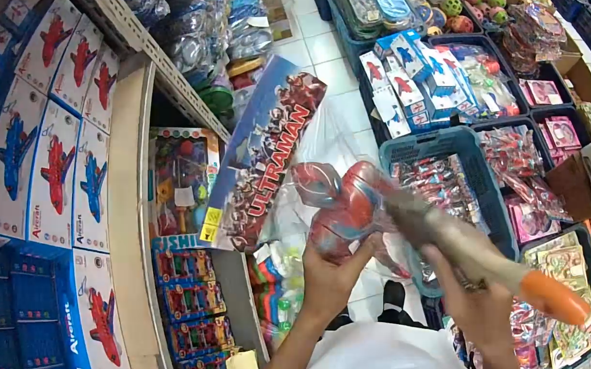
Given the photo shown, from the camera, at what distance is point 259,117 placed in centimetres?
21.9

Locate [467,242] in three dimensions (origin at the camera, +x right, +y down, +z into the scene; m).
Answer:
(0.124, 0.040, 0.187)

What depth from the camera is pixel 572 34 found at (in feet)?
5.445

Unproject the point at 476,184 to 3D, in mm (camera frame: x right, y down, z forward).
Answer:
(892, -23, 1287)

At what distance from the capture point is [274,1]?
1.841 meters

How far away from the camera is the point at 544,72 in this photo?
7.709ft

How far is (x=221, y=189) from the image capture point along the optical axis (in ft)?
0.714

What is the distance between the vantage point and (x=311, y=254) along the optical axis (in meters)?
0.325

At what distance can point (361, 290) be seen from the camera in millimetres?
1419

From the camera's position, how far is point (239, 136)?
0.213 metres

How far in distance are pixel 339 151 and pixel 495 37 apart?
133.8 centimetres

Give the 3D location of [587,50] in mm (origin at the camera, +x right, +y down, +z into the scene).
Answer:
(2716, -1504, 1609)

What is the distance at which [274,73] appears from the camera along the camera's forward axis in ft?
0.709
